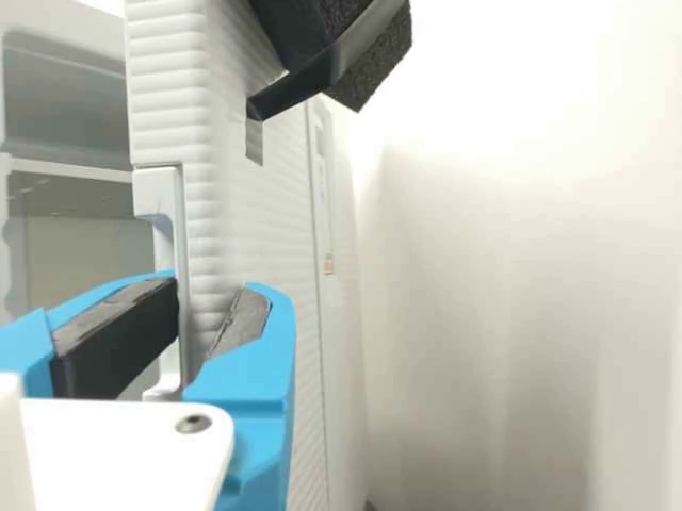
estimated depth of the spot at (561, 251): 0.328 meters
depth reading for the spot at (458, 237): 0.367 meters
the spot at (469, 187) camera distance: 0.365 meters
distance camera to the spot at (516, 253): 0.344 meters
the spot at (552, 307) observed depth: 0.329 meters
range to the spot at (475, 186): 0.362 meters
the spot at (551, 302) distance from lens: 0.329 meters
